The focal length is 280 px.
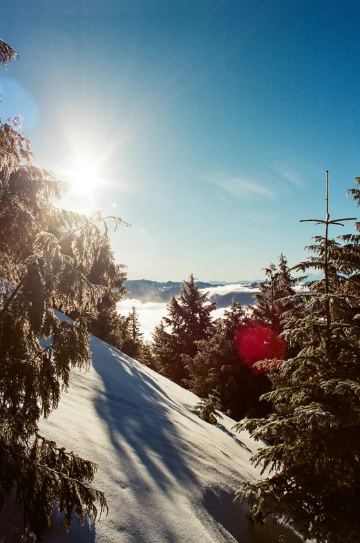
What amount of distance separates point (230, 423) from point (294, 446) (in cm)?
838

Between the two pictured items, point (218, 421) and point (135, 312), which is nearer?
point (218, 421)

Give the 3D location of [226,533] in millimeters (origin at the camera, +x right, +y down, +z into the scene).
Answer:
(690, 3853, 4062)

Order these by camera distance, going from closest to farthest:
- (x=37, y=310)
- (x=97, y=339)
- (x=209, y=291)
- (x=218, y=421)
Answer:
(x=37, y=310), (x=218, y=421), (x=97, y=339), (x=209, y=291)

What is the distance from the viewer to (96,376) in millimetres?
8148

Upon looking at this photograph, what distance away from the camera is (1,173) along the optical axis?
2885mm

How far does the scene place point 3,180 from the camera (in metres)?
2.93

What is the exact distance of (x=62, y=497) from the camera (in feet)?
8.94

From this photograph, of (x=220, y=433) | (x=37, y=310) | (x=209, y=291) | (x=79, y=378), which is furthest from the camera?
(x=209, y=291)

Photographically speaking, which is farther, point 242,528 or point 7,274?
point 242,528

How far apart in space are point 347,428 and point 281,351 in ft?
45.3

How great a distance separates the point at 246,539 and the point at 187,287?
2602 centimetres

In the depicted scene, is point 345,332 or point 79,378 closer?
point 345,332

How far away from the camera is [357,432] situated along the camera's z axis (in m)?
4.24

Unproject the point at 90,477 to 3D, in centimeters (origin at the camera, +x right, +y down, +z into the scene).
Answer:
(-102, 234, 315)

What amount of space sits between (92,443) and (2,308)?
3.00 meters

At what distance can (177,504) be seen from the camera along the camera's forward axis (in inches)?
158

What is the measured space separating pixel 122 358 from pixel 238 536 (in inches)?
352

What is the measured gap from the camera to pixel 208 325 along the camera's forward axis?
29609mm

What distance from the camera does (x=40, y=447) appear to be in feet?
9.98

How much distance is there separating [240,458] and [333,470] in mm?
3497

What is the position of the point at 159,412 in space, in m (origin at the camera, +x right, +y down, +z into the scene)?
(-0.54, 3.84, 7.52)

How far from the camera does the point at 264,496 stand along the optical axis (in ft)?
13.2
